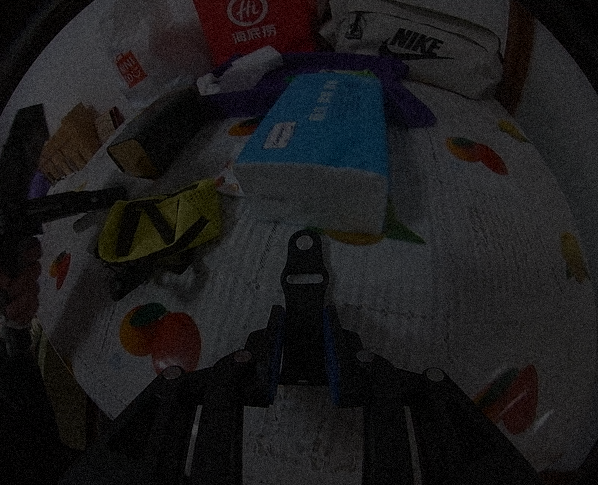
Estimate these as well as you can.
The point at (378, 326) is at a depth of 119mm.
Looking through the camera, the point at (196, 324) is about 132mm away.
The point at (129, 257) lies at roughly 129mm from the camera.
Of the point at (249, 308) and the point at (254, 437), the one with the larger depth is the point at (249, 308).
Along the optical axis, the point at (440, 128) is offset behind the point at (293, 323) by 87mm.
